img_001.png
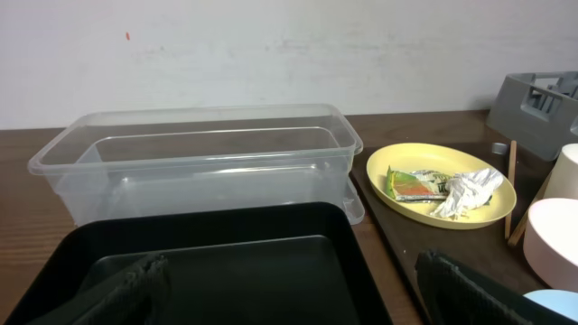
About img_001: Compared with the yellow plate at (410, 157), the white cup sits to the right in the photo.
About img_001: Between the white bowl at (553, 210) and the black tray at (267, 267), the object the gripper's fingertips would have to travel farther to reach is the white bowl.
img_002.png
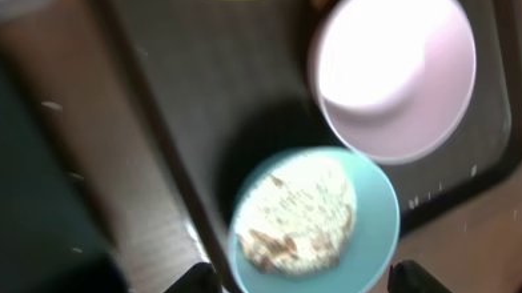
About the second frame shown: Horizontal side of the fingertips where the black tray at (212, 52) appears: left
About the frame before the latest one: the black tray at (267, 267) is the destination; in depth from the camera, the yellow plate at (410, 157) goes closer
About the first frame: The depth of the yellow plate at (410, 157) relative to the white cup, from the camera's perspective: farther.
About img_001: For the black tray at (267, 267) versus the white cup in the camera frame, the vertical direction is down.
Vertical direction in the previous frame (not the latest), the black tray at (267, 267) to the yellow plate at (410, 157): up.
